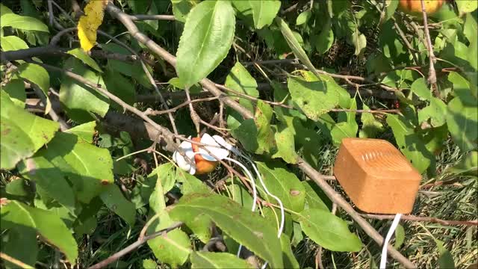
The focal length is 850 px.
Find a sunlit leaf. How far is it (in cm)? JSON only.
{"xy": [328, 231], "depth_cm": 79.6}
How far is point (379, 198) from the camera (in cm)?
71.4
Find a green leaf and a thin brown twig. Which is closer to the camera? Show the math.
Green leaf: pixel (80, 164), depth ≈ 71.0 cm
Thin brown twig: pixel (116, 100), depth ≈ 79.4 cm
Depths: 71.0 < 79.4
Answer: green leaf
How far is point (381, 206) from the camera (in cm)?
72.0
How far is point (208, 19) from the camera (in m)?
0.69
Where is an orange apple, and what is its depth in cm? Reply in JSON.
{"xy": [202, 161], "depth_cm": 82.3}
